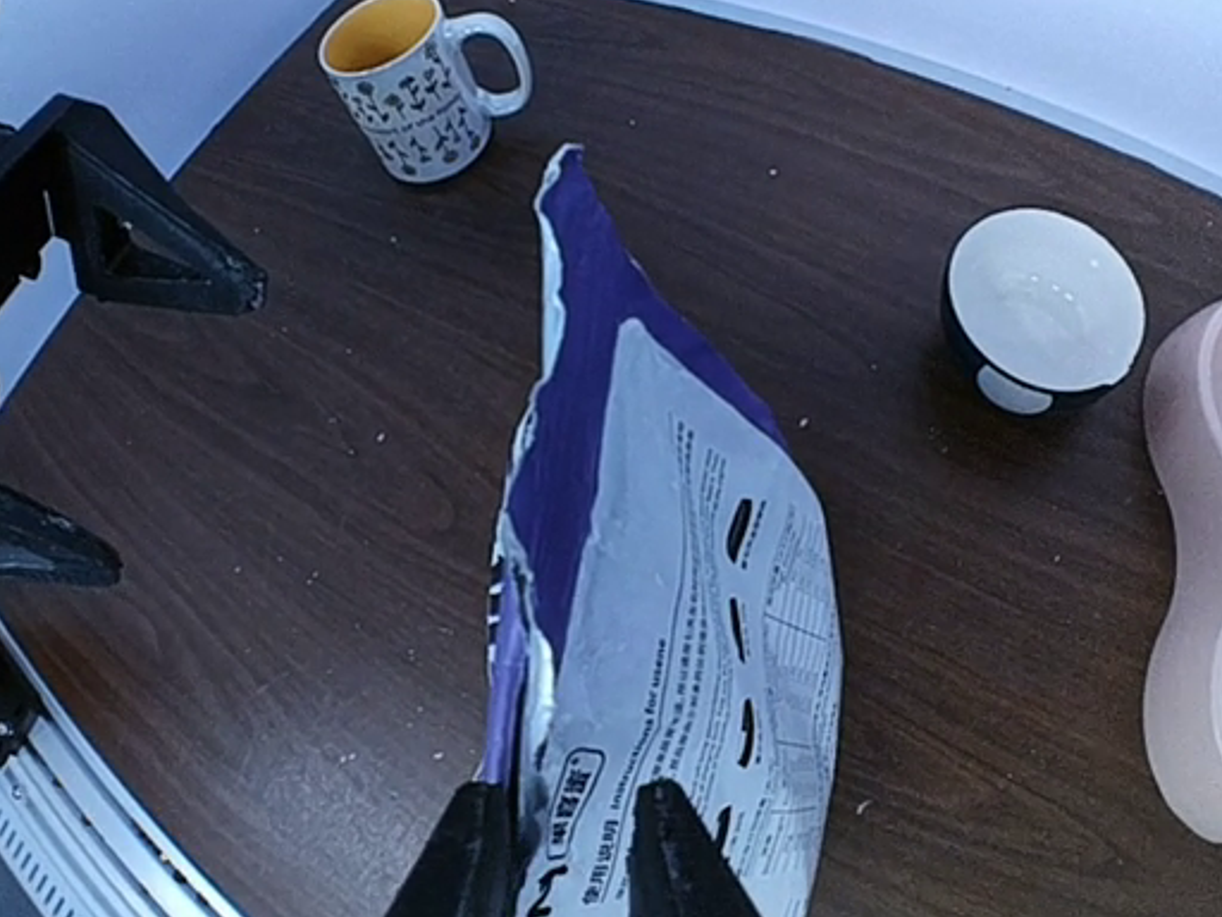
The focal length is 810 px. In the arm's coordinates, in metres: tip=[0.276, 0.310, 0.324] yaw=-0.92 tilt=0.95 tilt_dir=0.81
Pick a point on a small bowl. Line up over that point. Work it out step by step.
Small bowl: at (1039, 297)
Going straight down, the gripper lands at: (715, 797)
Gap right in the image ≈ 0.214 m
Gap up in the image ≈ 0.238 m
Image right, in the arm's axes = (cos(yaw), sin(yaw)) = (cos(-0.92), sin(-0.92)) = (0.606, -0.796)
Image up, in the arm's axes = (-sin(yaw), cos(yaw)) = (0.796, 0.606)
Move = gap right × image right + gap up × image up = 0.214 × (0.606, -0.796) + 0.238 × (0.796, 0.606) = (0.319, -0.026) m
New position = tip + move = (0.276, 0.310) + (0.319, -0.026) = (0.595, 0.284) m
Distance to move = √(0.319² + (-0.026)²) = 0.320 m
Lined up already (within 0.02 m)? 0.320 ≥ 0.02, so no
